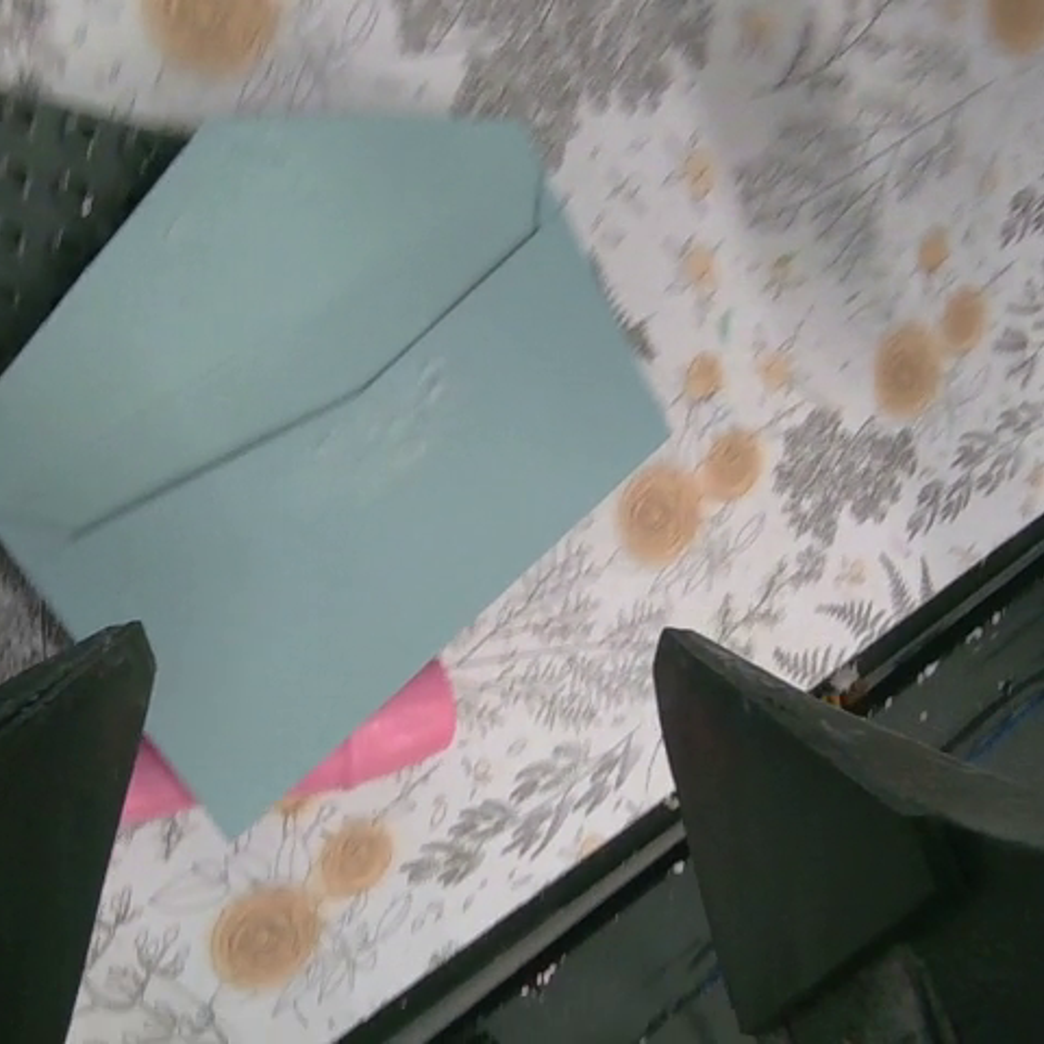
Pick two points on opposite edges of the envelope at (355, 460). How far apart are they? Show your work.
Physical size ≈ 15.6 cm
Edges: (131, 221), (489, 604)
Size in the image = √((489 - 131)² + (604 - 221)²) = 524 px
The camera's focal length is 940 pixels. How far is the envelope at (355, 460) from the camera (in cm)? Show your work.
Depth = focal length · physical size / size in the image = 940 · 15.6 / 524 = 28.0 cm
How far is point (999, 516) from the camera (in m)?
0.456
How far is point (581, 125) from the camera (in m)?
0.333
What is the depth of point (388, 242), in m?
0.292
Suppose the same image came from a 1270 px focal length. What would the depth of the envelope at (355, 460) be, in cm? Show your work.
Depth = focal length · physical size / size in the image = 1270 · 15.6 / 524 = 37.8 cm
